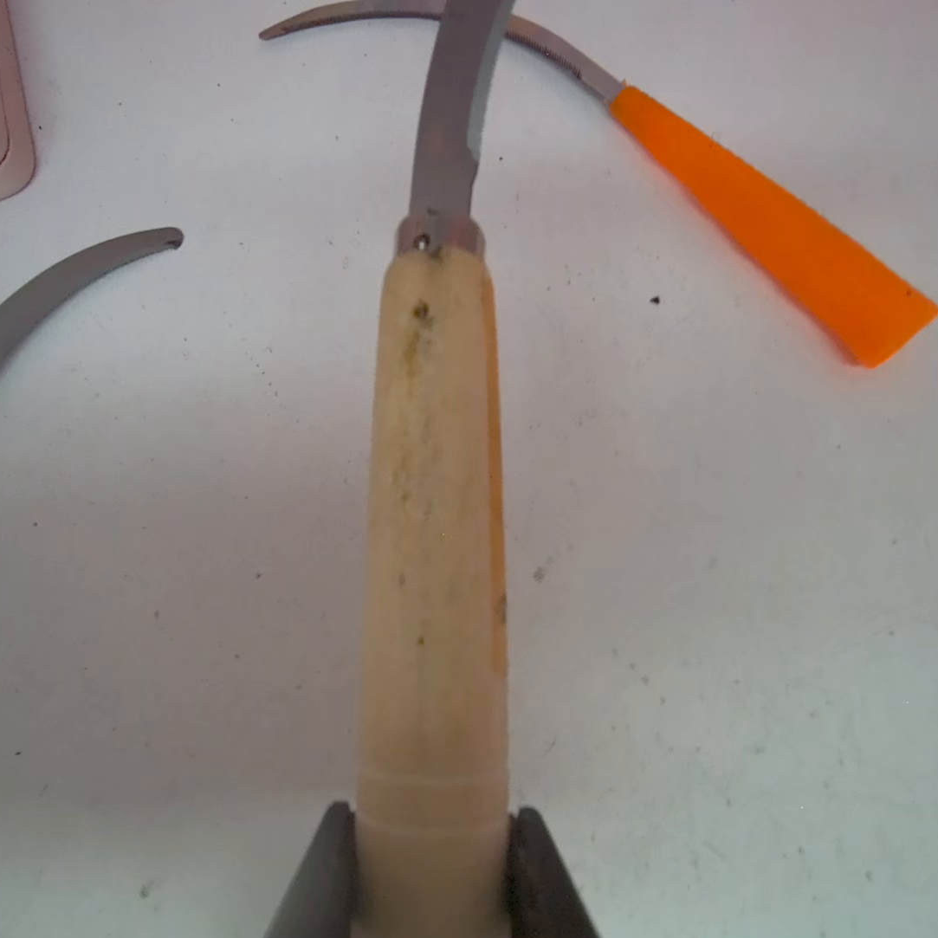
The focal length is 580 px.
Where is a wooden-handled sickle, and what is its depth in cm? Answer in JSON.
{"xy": [431, 813], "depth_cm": 8.0}
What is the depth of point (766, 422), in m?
0.206
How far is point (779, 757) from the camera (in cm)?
17.5
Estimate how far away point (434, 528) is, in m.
0.088
